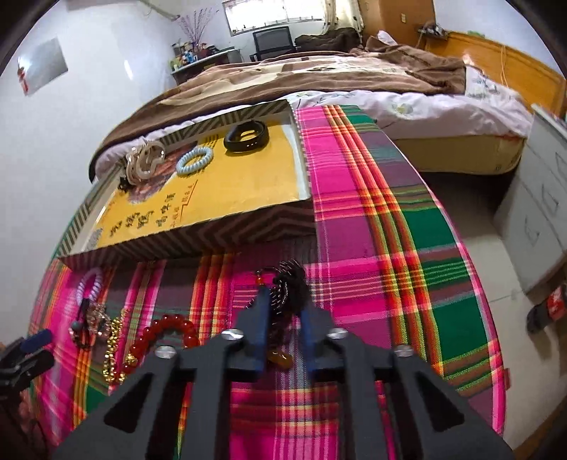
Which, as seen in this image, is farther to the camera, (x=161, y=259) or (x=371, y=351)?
(x=161, y=259)

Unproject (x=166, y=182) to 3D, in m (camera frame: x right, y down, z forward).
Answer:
(-0.148, -0.072, 0.247)

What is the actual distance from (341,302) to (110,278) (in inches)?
8.56

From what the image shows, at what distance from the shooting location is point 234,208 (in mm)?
187

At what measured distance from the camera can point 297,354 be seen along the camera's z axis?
0.107 metres

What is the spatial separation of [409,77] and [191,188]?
95.9cm

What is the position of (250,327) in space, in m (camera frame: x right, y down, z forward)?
(-0.013, 0.037, 0.083)

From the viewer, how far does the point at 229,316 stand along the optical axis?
0.129 meters

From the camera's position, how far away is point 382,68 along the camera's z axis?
2.510 feet

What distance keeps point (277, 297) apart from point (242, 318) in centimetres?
3.3

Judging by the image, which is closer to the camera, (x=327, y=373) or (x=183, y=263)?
(x=327, y=373)

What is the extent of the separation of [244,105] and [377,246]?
58.7 cm

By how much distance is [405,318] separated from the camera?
105 mm

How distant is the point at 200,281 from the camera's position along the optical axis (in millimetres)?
150

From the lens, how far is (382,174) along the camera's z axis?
182 millimetres

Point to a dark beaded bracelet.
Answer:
(291, 283)

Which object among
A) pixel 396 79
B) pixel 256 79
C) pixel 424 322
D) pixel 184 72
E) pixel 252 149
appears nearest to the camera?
pixel 424 322

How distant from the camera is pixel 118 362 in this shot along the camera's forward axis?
114 millimetres
